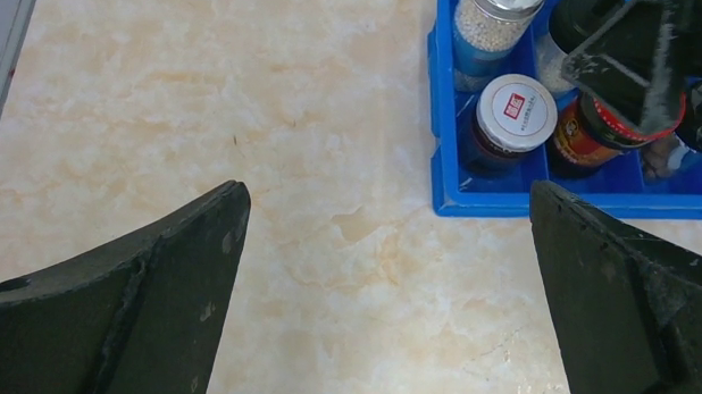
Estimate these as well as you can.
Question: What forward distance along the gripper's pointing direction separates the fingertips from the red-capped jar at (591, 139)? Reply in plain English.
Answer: Moving straight along its axis, the tool tip reaches the level of the red-capped jar at (591, 139) after 15.5 cm.

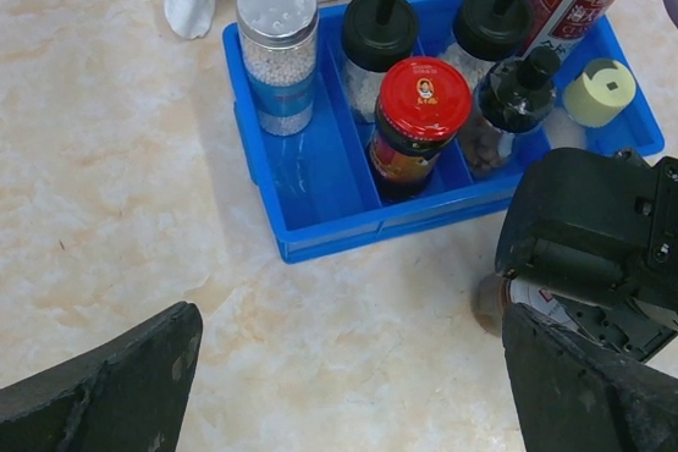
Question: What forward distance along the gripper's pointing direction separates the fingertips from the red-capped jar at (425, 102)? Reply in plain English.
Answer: Moving straight along its axis, the tool tip reaches the level of the red-capped jar at (425, 102) after 23.8 cm.

